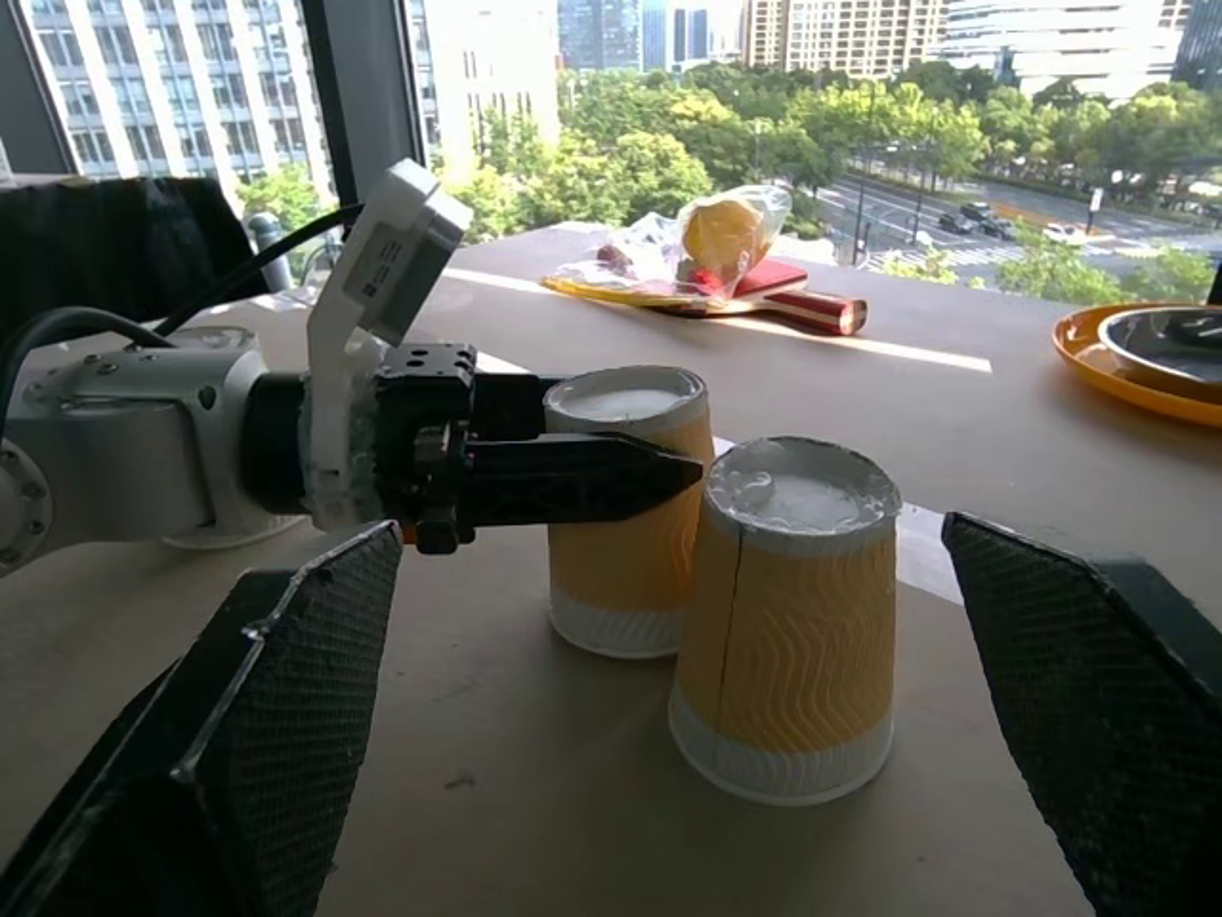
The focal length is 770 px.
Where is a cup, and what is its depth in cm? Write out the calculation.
Position in the image: (787, 654)
Opposite edges: (777, 805), (793, 438)
Size in the image = √((793 - 777)² + (805 - 438)²) = 367 px
Physical size ≈ 10.4 cm
Distance = focal length × physical size / size in the image = 770 × 10.4 / 367 = 21.8 cm
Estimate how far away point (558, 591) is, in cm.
27.5
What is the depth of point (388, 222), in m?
0.212
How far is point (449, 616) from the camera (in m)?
0.294
